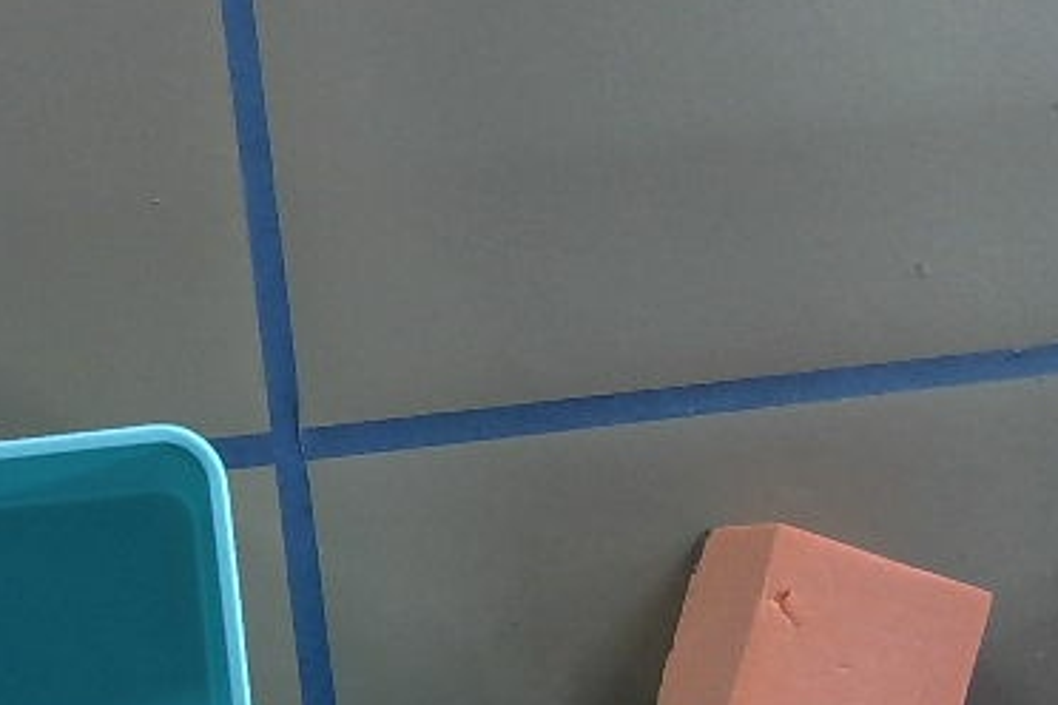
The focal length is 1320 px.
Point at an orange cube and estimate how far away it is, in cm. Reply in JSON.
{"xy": [826, 655], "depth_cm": 35.5}
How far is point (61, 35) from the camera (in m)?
0.404
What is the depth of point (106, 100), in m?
0.404
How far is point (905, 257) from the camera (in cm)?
42.2
